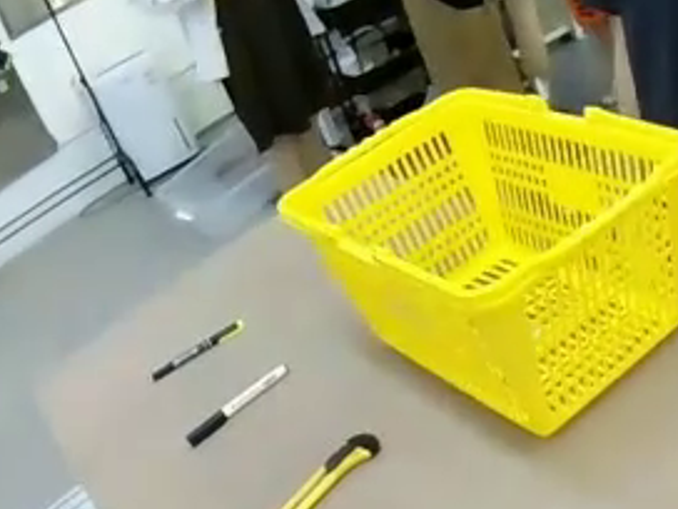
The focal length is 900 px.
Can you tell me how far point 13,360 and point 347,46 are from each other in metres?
1.820

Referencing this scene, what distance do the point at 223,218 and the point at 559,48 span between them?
161.2 centimetres

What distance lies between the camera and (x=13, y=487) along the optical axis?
2803 millimetres

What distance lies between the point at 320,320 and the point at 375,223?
168 mm

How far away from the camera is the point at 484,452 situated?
772 mm

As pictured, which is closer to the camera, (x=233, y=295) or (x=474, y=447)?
(x=474, y=447)

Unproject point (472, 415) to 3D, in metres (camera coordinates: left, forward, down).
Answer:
(-0.122, 0.820, 0.148)

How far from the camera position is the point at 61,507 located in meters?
1.212

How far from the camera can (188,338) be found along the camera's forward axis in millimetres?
1159

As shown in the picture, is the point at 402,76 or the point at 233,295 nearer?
the point at 233,295

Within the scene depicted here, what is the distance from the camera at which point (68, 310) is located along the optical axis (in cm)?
369.2

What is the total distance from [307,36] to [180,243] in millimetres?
1356

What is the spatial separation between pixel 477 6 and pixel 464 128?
4.783 feet

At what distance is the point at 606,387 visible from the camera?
30.09 inches

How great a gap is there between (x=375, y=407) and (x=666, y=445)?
30.4 cm

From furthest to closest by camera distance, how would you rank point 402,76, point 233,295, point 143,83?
point 143,83
point 402,76
point 233,295

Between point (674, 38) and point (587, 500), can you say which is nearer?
point (587, 500)

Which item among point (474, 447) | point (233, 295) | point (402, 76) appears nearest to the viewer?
point (474, 447)

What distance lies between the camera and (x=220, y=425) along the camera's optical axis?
0.969 metres

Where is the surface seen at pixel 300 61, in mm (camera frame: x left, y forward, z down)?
(123, 2616, -565)

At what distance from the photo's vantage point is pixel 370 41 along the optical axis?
3.419 metres

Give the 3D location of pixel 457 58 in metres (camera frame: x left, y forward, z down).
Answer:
(-0.309, 2.407, -0.534)

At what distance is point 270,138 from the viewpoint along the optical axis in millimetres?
2670
